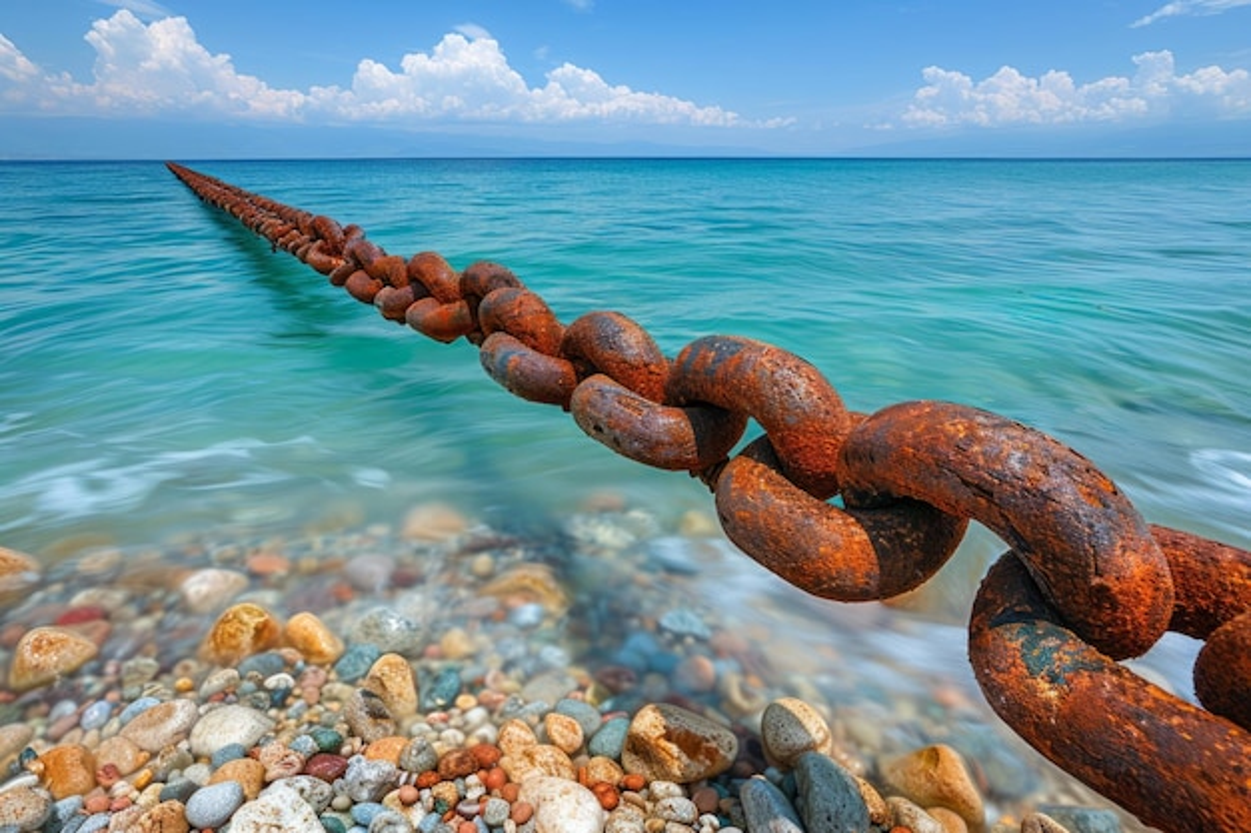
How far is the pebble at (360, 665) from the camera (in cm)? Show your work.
Edges: (371, 644), (342, 681)
Actual size ≈ 3.6 cm
Size in pixels = √((371 - 342)² + (681 - 644)²) = 47 px
Focal length ≈ 640 px
Depth = focal length · actual size / size in pixels = 640 · 3.6 / 47 = 49.0 cm
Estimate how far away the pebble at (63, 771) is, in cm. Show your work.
Edges: (39, 772), (96, 772)
Actual size ≈ 3.4 cm
Size in pixels = 96 - 39 = 57 px
Depth = focal length · actual size / size in pixels = 640 · 3.4 / 57 = 38.2 cm
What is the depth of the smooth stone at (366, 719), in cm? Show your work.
Edges: (368, 690), (368, 743)
Actual size ≈ 3.5 cm
Size in pixels = 743 - 690 = 53 px
Depth = focal length · actual size / size in pixels = 640 · 3.5 / 53 = 42.3 cm
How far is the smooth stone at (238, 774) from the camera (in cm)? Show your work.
Edges: (216, 768), (262, 789)
Actual size ≈ 3.0 cm
Size in pixels = √((262 - 216)² + (789 - 768)²) = 51 px
Depth = focal length · actual size / size in pixels = 640 · 3.0 / 51 = 37.6 cm
